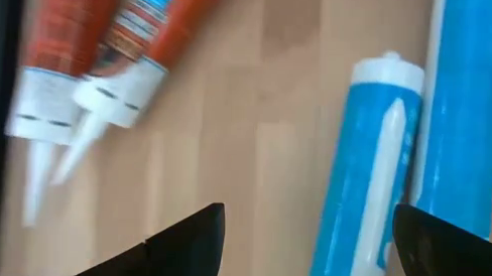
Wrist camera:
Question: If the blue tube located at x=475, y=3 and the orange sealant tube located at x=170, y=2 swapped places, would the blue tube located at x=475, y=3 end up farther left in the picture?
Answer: yes

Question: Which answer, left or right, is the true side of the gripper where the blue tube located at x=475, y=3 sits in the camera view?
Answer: right

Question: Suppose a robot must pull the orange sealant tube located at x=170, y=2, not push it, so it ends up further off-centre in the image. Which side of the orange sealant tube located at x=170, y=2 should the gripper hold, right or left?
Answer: left

